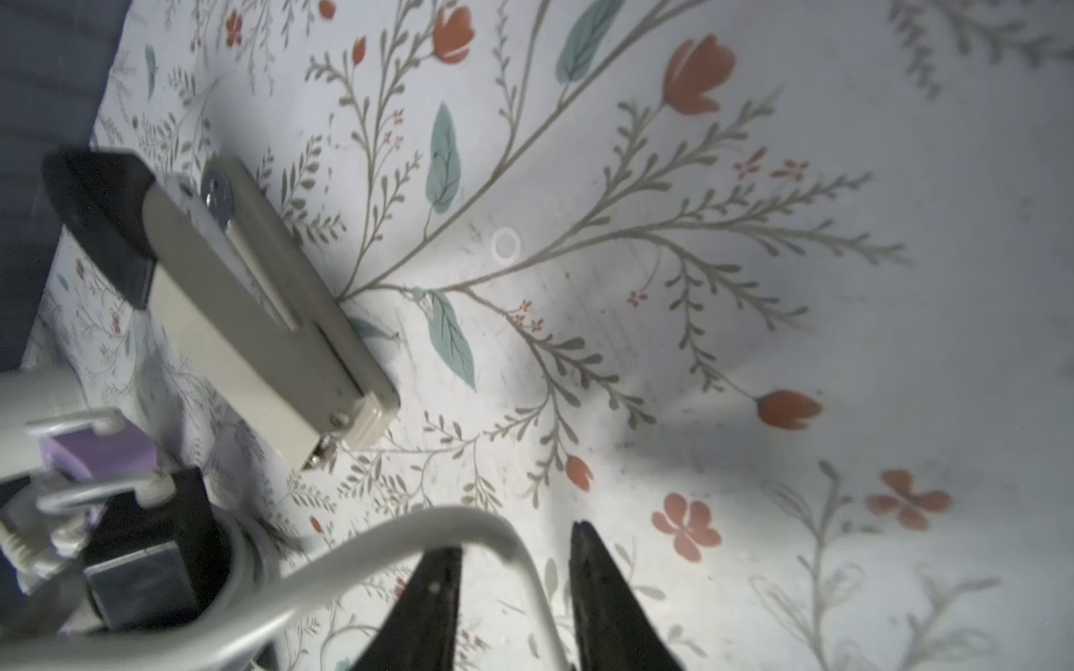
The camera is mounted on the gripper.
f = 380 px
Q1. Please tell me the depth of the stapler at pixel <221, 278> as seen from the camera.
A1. approx. 13.7 cm

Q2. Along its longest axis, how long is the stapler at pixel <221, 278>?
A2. approx. 14.1 cm

